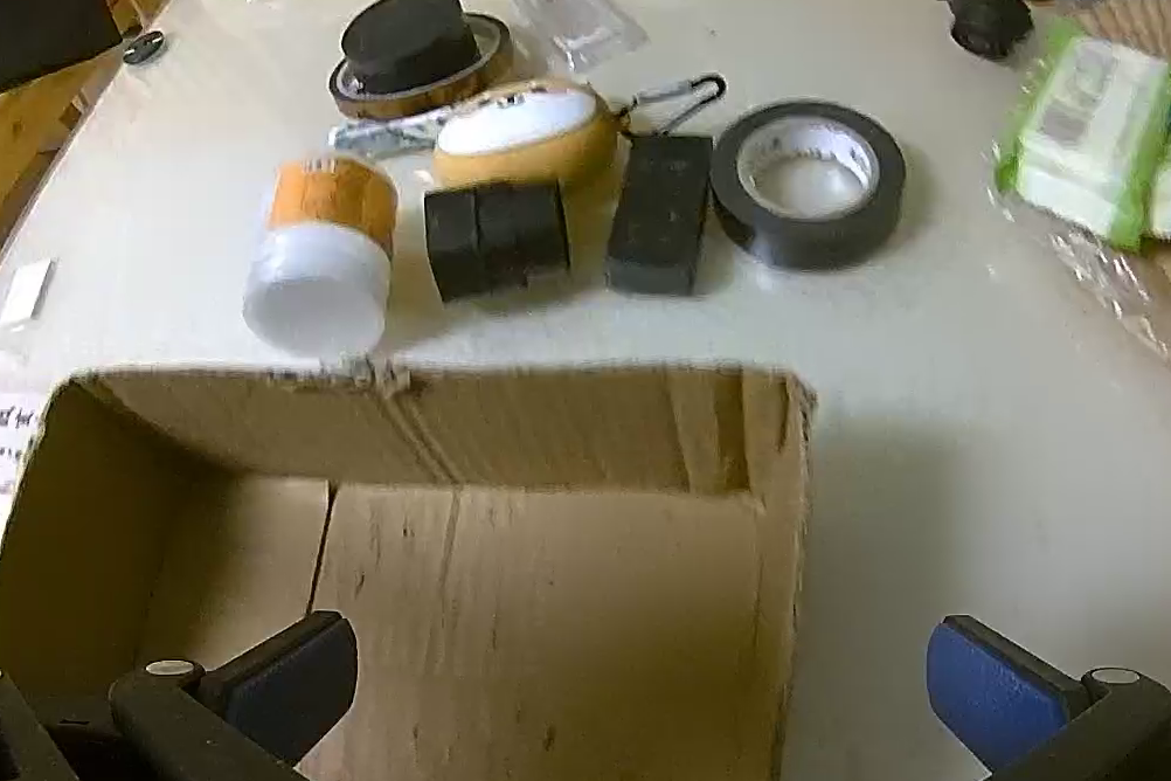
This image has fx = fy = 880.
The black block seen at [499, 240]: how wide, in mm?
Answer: 49mm.
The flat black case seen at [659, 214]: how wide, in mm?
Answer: 34mm.
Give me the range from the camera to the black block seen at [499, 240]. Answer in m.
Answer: 0.293m.
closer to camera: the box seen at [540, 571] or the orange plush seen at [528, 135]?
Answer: The box.
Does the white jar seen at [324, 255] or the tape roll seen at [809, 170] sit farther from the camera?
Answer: The tape roll.
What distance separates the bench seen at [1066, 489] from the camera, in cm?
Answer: 26.0cm.
